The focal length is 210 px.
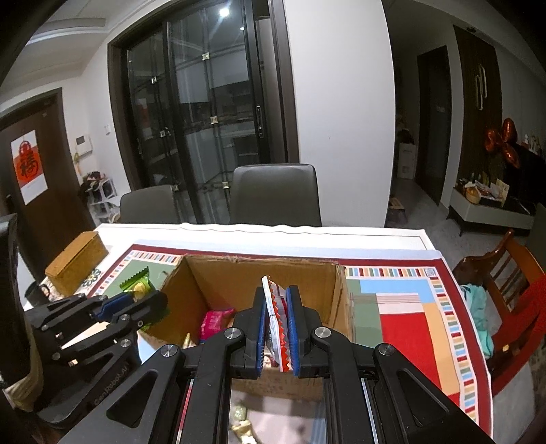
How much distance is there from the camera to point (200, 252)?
1.841 ft

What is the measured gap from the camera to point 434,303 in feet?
1.07

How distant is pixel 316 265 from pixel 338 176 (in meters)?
1.10

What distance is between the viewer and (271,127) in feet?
4.04

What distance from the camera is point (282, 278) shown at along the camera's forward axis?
288mm

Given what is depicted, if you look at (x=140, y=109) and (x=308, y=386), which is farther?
(x=140, y=109)

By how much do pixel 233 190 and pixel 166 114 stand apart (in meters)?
1.13

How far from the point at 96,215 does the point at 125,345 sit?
2.49m

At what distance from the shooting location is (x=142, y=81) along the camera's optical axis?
3.783 ft

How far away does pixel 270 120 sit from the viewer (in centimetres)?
120.8

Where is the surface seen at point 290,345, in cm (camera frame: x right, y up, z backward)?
(0.6, -4.8, -8.3)

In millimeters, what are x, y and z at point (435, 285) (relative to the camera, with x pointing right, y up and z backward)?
(360, -113, -364)

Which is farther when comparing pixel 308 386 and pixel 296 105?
pixel 296 105

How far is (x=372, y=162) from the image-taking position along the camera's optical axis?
1136 millimetres

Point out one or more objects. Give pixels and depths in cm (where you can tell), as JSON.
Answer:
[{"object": "red-and-white snack packet", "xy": [277, 307], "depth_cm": 10.2}, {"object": "open cardboard box", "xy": [259, 270], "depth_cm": 28.7}, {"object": "wooden chair", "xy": [505, 273]}, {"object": "pink packet", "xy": [215, 323], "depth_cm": 31.3}]

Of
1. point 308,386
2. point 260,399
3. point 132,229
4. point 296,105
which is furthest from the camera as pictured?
point 296,105

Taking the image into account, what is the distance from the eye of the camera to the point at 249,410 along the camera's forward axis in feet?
0.73

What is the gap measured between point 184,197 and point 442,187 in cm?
291.0
